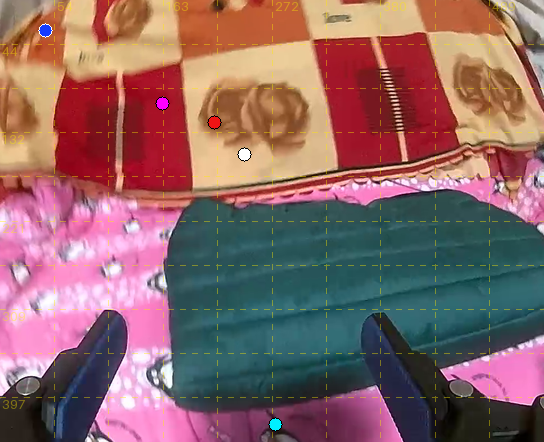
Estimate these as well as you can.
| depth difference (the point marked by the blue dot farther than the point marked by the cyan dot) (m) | 0.299 |
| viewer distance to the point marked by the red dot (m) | 0.617 |
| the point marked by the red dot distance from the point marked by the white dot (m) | 0.084 |
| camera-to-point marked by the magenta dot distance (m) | 0.613 |
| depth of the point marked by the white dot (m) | 0.620 |
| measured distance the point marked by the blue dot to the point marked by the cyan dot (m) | 0.843 |
